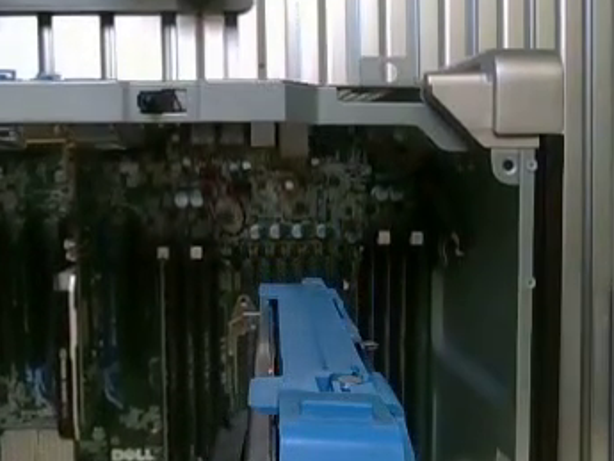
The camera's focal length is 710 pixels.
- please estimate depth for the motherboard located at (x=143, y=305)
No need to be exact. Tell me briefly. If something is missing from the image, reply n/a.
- About 44 cm from the camera.
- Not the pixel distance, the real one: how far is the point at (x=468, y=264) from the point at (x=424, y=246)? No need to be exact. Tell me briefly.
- Just about 6 cm.
